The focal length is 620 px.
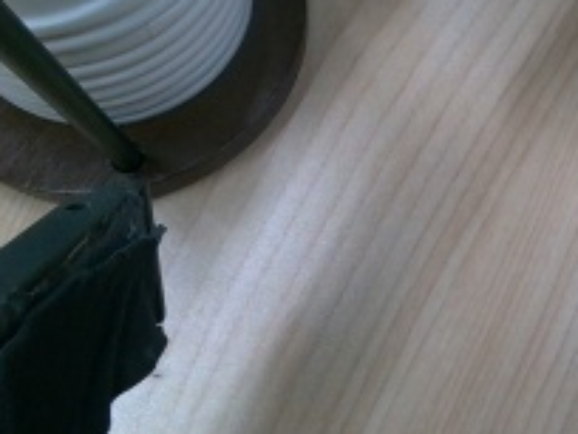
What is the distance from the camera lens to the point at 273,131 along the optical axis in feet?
0.566

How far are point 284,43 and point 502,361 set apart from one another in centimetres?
10.2

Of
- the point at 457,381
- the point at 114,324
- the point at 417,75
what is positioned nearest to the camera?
the point at 114,324

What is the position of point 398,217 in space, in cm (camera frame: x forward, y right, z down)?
(16.3, 3.0, 0.0)

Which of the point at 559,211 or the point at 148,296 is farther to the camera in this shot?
the point at 559,211

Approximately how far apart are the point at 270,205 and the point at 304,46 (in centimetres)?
4.6

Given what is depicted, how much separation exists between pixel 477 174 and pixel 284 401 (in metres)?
0.078

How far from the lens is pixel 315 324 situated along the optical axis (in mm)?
158

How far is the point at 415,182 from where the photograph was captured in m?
0.165

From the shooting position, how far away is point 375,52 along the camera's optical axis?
176 mm

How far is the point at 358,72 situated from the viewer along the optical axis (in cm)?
17.5

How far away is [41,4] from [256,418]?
101mm

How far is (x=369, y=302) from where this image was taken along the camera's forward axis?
0.158m

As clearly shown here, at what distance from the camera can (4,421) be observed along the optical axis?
0.067m

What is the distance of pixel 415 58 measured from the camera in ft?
0.573

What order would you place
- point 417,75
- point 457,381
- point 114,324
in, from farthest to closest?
1. point 417,75
2. point 457,381
3. point 114,324

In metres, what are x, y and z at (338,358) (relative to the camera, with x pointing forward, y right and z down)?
(0.155, 0.013, 0.035)

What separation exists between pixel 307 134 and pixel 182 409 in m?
0.077

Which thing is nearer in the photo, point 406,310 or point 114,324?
point 114,324

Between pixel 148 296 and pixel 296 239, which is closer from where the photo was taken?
pixel 148 296

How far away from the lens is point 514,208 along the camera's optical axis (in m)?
0.161

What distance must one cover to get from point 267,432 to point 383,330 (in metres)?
0.037

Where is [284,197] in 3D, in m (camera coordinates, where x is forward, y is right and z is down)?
(0.167, 0.000, -0.005)
